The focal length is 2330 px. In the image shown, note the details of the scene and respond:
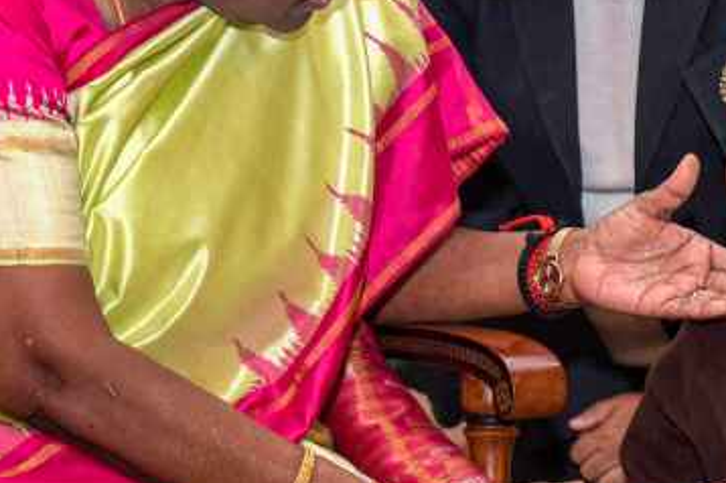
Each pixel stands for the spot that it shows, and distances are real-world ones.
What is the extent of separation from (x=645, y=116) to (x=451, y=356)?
58cm

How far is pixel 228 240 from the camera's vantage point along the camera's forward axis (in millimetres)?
2431

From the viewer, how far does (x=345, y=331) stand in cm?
249

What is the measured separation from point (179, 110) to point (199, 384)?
11.4 inches

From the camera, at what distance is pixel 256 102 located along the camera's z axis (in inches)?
98.2

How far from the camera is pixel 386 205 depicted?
2.62 metres

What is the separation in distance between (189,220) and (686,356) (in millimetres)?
556

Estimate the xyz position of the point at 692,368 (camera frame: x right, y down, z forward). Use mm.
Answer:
(355, 137, 2502)

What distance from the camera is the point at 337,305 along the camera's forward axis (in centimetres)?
247

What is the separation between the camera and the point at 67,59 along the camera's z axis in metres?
2.36

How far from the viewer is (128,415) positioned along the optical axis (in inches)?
86.8

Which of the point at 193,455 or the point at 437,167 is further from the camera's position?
the point at 437,167

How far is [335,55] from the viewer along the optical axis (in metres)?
2.55

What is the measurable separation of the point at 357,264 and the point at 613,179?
0.73m

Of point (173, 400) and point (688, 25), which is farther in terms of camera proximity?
point (688, 25)

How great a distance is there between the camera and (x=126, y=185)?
240 cm

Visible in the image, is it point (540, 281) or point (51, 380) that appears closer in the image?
point (51, 380)

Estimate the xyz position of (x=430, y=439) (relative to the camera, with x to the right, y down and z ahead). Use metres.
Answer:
(0.08, 0.22, 2.63)

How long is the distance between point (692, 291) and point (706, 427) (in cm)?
15

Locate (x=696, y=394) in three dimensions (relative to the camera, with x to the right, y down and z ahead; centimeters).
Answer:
(36, 16, 248)

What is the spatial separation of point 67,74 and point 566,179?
944 mm
